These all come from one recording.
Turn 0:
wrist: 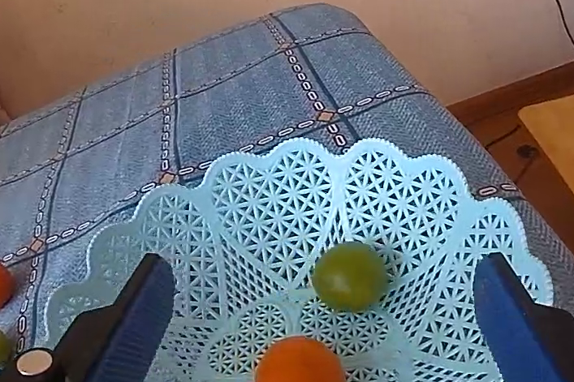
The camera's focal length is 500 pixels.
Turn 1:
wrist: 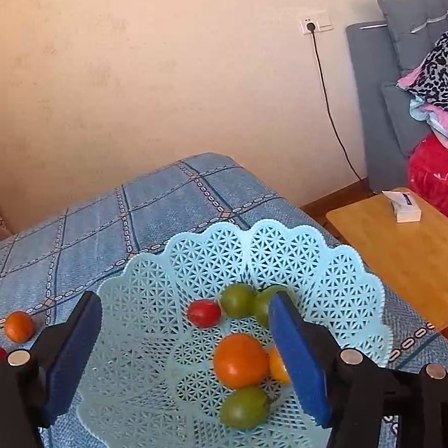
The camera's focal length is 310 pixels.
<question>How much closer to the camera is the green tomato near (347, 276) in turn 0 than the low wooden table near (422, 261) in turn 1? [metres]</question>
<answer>0.456 m</answer>
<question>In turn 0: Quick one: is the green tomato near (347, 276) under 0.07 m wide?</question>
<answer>yes</answer>
